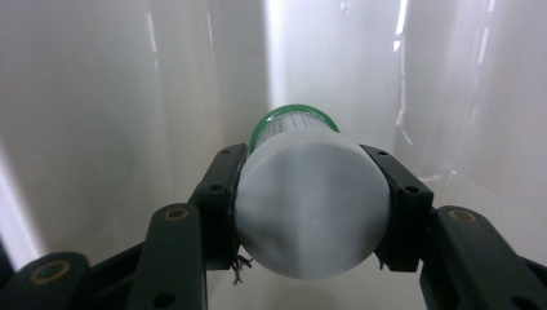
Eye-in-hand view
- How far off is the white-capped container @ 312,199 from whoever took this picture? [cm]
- 7.6 cm, roughly.
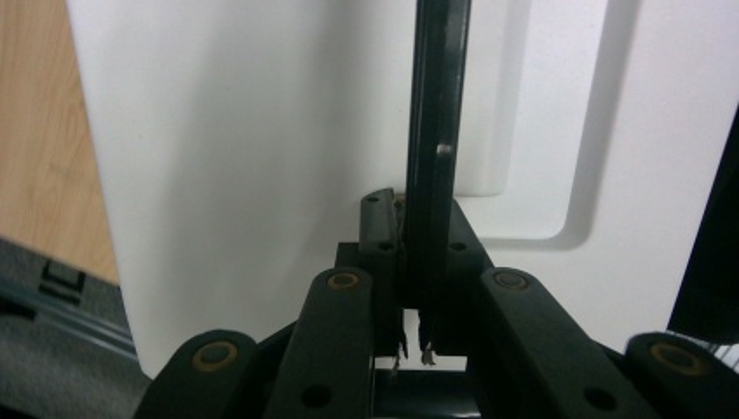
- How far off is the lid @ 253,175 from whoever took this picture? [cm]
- 17.3 cm, roughly.
